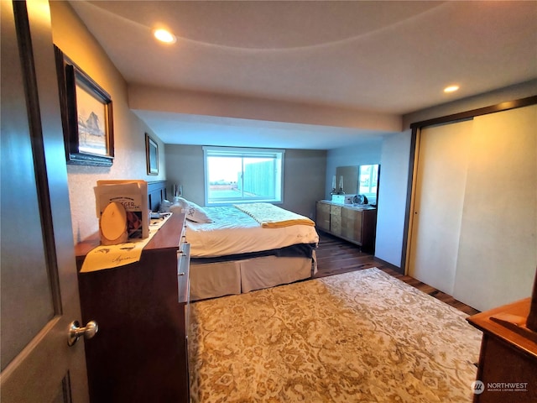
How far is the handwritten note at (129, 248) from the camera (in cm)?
96.0
